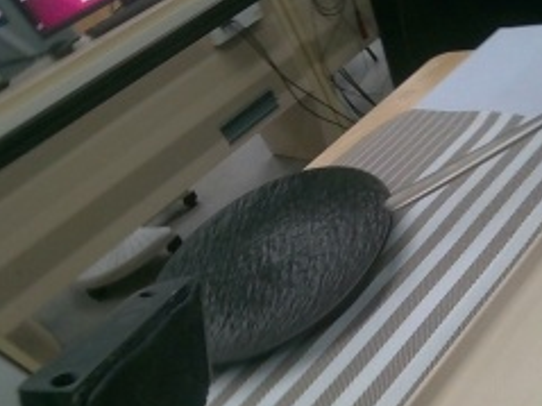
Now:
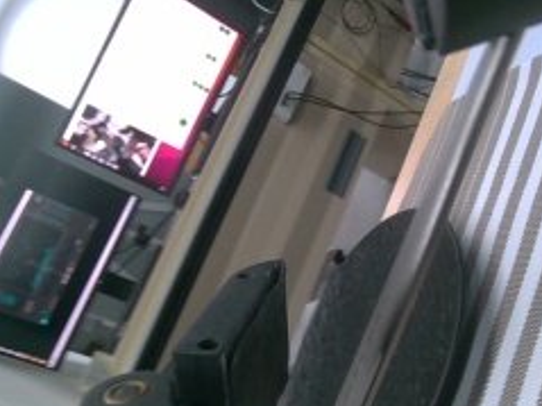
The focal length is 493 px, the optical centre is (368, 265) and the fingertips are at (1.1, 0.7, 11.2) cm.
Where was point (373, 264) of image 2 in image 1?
[295, 196]
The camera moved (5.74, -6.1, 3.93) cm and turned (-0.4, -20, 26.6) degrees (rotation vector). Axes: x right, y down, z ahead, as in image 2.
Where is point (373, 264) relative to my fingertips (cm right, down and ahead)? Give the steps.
In image 1: (295, 196)
Lens distortion: small
Corrected for the turn = (295, 196) rotated by (0.4, 20, -26.6) degrees = (438, 193)
Disparity in y = 193 − 264 = -71 px
Pixels from centre = 193 − 265 = -72 px
Depth = (focal length × move down − pixels from centre × move ahead) ÷ disparity = (493 × (-6.1) − (-72) × 3.93) ÷ (-71) = (-3007.3 − (-282.96)) ÷ (-71) = -2724.34 ÷ (-71) = 38.4 cm
Right of the camera = (x − centre x) × depth ÷ focal length = (373 − 368) × 38.4 ÷ 493 = 0.4 cm
Down from the camera = (y − centre y) × depth ÷ focal length = (264 − 265) × 38.4 ÷ 493 = -0.1 cm
From the fingertips = (right, down, depth) − fingertips = (0.4, -0.1, 38.4) − (1.1, 0.7, 11.2) = (-0.7, -0.8, 27.2) cm
Would closing now pinch that exact spot? no
